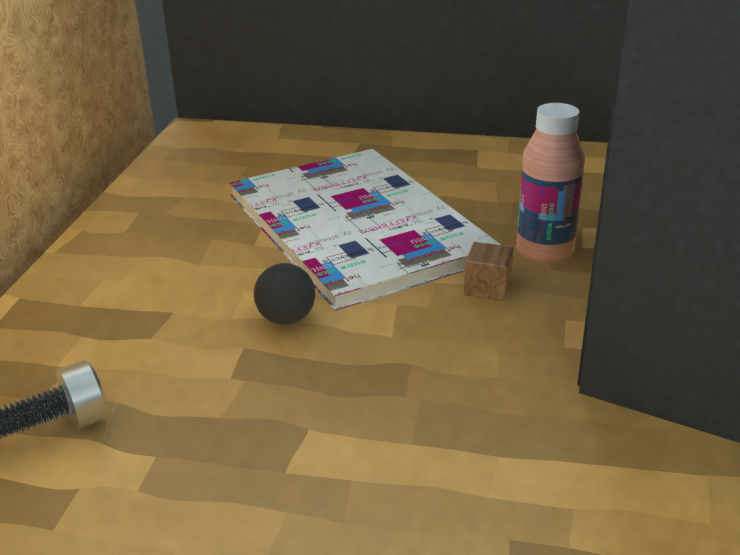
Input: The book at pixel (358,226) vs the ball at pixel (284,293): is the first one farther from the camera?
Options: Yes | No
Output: Yes
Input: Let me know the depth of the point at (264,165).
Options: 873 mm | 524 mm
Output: 873 mm
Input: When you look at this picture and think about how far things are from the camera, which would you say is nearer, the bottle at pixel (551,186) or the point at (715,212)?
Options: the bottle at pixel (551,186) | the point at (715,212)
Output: the point at (715,212)
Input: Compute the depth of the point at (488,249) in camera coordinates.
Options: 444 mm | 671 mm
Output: 671 mm
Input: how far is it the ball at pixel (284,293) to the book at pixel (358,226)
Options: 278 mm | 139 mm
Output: 139 mm
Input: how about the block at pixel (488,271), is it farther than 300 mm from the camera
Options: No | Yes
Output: Yes
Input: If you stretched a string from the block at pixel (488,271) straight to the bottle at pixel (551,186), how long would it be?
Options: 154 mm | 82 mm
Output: 82 mm
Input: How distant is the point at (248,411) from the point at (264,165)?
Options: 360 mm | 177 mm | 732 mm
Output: 360 mm
